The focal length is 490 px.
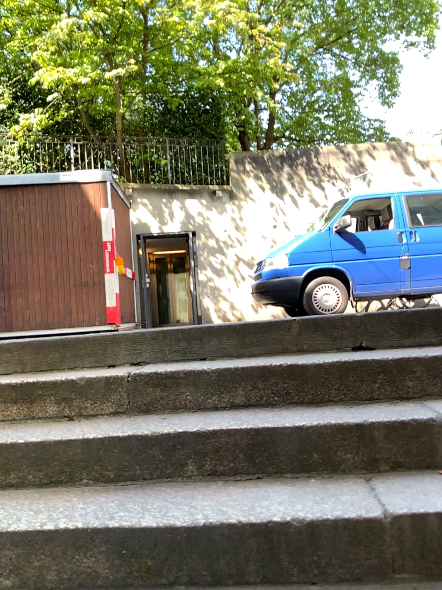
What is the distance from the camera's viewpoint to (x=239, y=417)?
1.72 metres

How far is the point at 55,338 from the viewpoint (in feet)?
7.77

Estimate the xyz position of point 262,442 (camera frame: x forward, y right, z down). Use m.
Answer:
(1.59, 0.13, 0.48)

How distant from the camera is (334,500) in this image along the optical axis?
1349mm

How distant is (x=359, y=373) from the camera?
6.14ft

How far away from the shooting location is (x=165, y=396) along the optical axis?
1.93 meters

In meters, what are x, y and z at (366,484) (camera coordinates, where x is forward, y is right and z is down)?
(1.45, 0.43, 0.56)

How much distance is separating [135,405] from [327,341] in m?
0.87

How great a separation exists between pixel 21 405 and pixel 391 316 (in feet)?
5.37

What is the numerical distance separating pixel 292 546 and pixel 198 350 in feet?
3.60

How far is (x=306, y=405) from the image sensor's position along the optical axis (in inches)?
73.0

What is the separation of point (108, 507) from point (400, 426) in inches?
36.7

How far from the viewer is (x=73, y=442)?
1.66 m

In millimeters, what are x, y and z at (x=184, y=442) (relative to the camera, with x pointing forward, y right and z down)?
(1619, -125, 493)

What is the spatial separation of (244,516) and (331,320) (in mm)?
1113

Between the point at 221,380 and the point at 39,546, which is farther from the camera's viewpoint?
the point at 221,380

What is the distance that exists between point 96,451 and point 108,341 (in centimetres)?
74

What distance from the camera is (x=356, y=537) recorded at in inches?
49.2

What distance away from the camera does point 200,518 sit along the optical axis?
132cm
